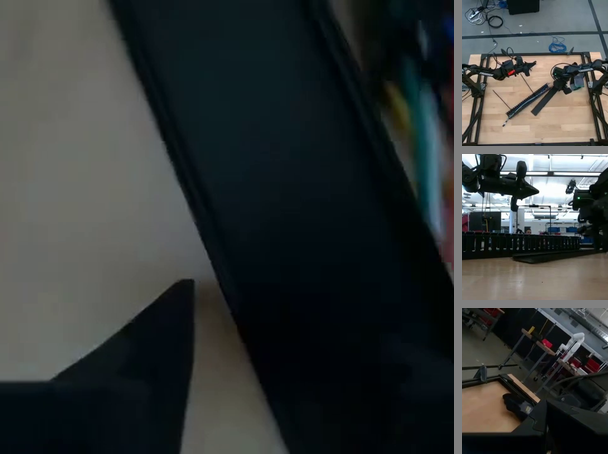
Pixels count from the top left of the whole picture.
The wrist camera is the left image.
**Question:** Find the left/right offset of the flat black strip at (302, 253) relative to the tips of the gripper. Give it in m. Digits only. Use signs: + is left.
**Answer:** -0.012

